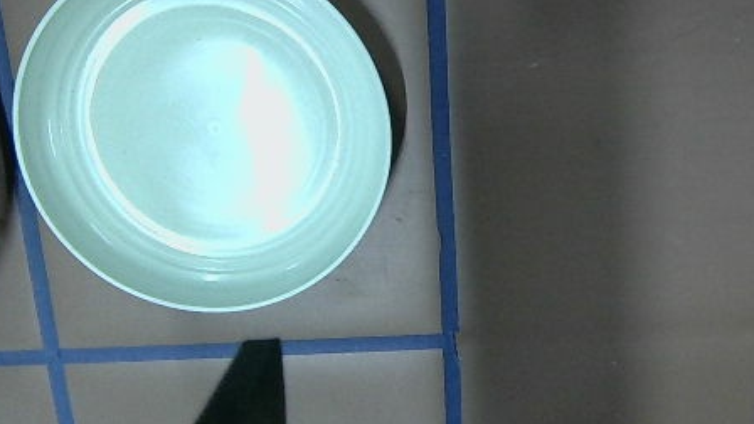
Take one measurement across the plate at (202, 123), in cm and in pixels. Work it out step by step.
Real size: about 19.4 cm
Opposite edges: (15, 128), (389, 128)
Size in the image = 389 - 15 = 374 px
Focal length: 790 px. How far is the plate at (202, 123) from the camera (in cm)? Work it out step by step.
Distance from the camera = focal length * real size / size in the image = 790 * 19.4 / 374 = 41.0 cm
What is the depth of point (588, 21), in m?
0.422
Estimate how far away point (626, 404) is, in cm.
48.4
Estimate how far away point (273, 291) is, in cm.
43.7
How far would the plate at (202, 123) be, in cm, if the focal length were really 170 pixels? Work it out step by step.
Distance from the camera = focal length * real size / size in the image = 170 * 19.4 / 374 = 8.8 cm
